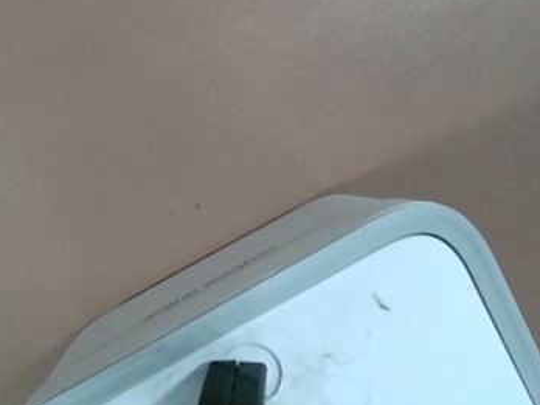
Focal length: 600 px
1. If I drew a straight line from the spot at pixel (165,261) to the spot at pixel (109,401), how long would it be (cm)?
11.9cm
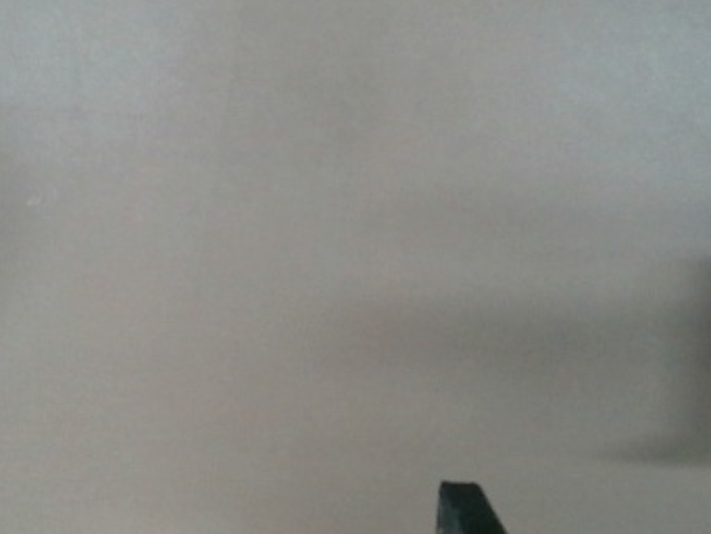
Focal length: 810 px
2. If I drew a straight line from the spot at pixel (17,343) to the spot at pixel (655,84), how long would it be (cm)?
50.9cm
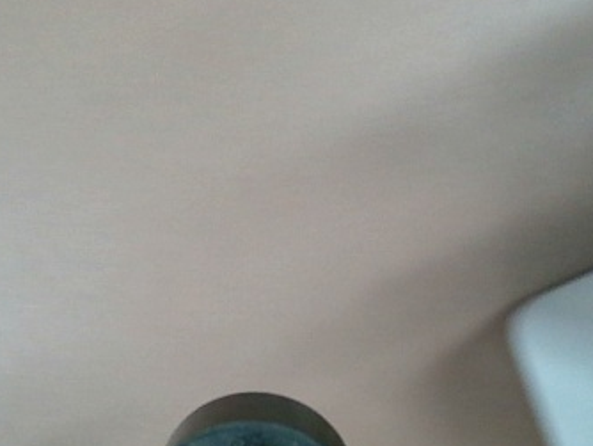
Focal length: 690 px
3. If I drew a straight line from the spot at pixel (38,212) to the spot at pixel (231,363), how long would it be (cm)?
11.6cm
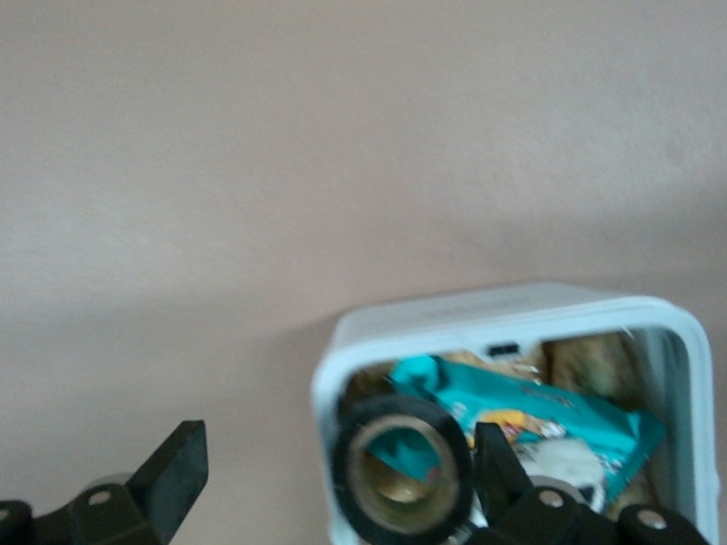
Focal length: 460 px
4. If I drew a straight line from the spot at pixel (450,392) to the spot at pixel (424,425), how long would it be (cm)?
2.4cm
